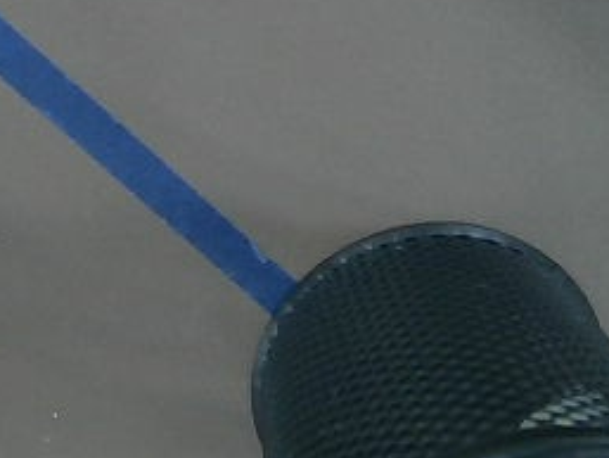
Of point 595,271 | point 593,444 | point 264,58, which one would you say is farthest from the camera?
point 595,271

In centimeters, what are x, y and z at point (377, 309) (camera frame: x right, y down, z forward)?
(1.4, 1.6, 22.2)

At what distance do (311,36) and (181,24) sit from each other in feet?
0.09

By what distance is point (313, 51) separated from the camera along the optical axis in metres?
0.23

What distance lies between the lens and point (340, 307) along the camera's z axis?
23.1cm

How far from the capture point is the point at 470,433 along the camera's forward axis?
0.17m

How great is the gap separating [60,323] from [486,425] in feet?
0.38

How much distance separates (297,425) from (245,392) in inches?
2.09

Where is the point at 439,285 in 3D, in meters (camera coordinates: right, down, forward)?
(0.027, 0.011, 0.224)

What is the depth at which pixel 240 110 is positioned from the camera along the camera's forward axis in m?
0.24

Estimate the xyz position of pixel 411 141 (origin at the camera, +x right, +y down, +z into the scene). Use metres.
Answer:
(0.023, -0.019, 0.242)

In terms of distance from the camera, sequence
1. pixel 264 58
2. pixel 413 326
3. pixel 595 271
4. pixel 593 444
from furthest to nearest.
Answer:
pixel 595 271 > pixel 264 58 > pixel 413 326 > pixel 593 444

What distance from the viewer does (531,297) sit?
22.3cm

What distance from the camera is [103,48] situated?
0.23m

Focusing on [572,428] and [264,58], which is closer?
[572,428]

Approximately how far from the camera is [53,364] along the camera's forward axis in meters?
0.25

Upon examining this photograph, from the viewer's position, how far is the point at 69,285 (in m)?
0.25

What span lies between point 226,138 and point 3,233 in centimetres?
5.4

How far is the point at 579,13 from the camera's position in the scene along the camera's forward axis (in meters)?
0.24

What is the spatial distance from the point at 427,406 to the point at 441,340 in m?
0.02

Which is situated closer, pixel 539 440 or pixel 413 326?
pixel 539 440

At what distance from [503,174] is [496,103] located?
16mm

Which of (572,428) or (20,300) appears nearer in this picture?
(572,428)
